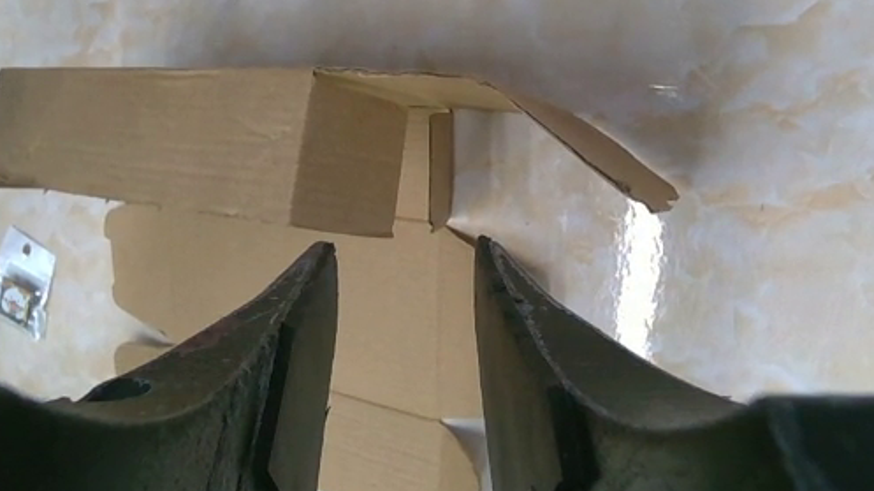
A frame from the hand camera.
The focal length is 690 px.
<question>Is the box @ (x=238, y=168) on the gripper's right or left side?</question>
<answer>left</answer>
<question>How much further along its pointing direction must the tool tip go to reach the level of the box? I need it in m. A rough figure will do. Just the number.</question>
<answer>0.06</answer>
